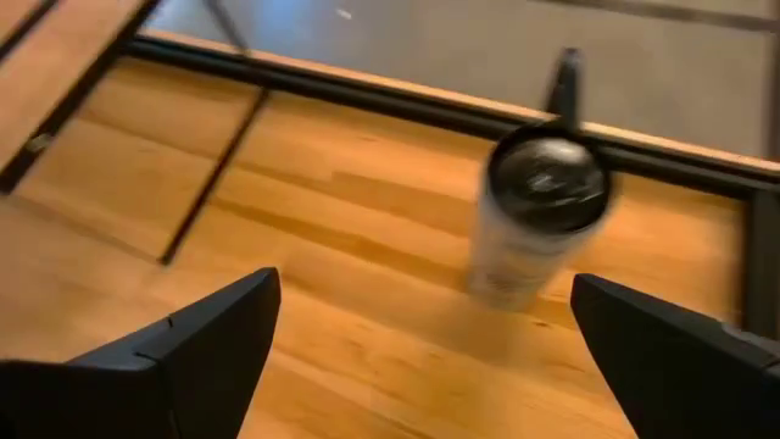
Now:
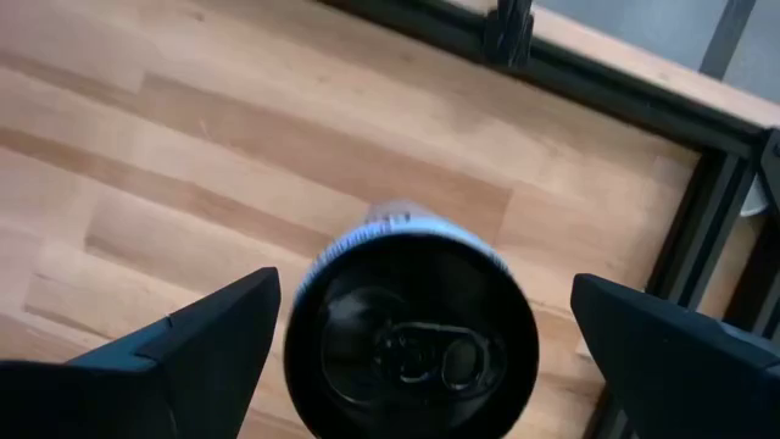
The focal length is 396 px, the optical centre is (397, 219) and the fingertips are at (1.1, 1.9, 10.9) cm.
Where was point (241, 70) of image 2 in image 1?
[396, 166]
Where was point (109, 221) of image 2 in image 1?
[298, 262]
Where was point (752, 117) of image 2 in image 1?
[773, 170]
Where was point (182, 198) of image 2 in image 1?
[350, 245]
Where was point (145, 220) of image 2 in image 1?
[323, 261]
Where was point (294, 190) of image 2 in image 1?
[430, 238]
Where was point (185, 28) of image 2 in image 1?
[360, 146]
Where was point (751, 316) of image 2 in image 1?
out of view
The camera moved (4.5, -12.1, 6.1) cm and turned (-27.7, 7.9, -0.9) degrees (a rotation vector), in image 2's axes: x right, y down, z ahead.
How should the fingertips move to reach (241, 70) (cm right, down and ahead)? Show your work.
In image 1: (396, 166)
Lens distortion: small
With the camera's turn undone = (396, 166) rotated by (27.7, -7.9, 0.9) degrees = (336, -65)
Disparity in y = -65 − 70 = -135 px
Pixels from centre = -65 − 219 = -284 px
Depth = (focal length × move down − pixels from centre × move ahead) / disparity = (396 × (-12.1) − (-284) × 6.1) / (-135) = (-4791.6 − (-1732.4)) / (-135) = -3059.2 / (-135) = 22.7 cm
Right of the camera = (x − centre x) × depth / focal length = (241 − 397) × 22.7 / 396 = -8.9 cm
Down from the camera = (y − centre y) × depth / focal length = (70 − 219) × 22.7 / 396 = -8.5 cm
Offset = (right, down, depth) − fingertips = (-8.9, -8.5, 22.7) − (1.1, 1.9, 10.9) = (-10.0, -10.4, 11.8) cm
Is that point where the fingertips would close? no
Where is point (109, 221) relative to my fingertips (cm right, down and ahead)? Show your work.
In image 1: (298, 262)
Lens distortion: small
With the camera's turn undone = (298, 262) rotated by (27.7, -7.9, 0.9) degrees = (228, 58)
Disparity in y = 58 − 221 = -163 px
Pixels from centre = 58 − 219 = -161 px
Depth = (focal length × move down − pixels from centre × move ahead) / disparity = (396 × (-12.1) − (-161) × 6.1) / (-163) = (-4791.6 − (-982.1)) / (-163) = -3809.5 / (-163) = 23.4 cm
Right of the camera ≈ -17.3 cm
Down from the camera ≈ 0.1 cm
Offset = (right, down, depth) − fingertips = (-17.3, 0.1, 23.4) − (1.1, 1.9, 10.9) = (-18.4, -1.8, 12.5) cm
Is that point where the fingertips would close? no
